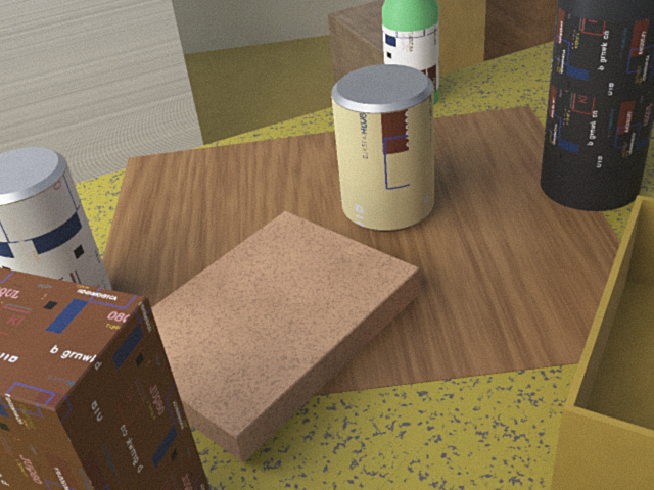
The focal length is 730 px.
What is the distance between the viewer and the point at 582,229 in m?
0.553

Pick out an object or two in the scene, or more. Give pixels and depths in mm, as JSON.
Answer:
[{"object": "box", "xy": [275, 326], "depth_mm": 466}, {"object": "can", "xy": [34, 216], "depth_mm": 447}]

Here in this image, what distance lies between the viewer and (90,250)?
0.493 m

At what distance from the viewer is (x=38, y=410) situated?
0.254m

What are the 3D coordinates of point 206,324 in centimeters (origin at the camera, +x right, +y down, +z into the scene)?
(-7.8, 5.2, 47.3)

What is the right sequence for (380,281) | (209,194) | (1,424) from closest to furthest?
(1,424)
(380,281)
(209,194)

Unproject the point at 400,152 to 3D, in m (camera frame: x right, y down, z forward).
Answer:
(0.052, -0.066, 0.526)

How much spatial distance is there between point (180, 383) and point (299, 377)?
0.072 m

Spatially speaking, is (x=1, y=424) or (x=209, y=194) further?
(x=209, y=194)

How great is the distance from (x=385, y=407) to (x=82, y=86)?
1.715 metres

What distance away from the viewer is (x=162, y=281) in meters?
0.551

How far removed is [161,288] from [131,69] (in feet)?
5.085

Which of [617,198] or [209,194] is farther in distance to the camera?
[209,194]

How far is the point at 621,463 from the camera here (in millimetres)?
342

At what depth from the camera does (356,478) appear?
15.77 inches

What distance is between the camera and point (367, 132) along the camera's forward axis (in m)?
0.518

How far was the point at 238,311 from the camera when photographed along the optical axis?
480 millimetres

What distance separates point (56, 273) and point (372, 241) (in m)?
0.232
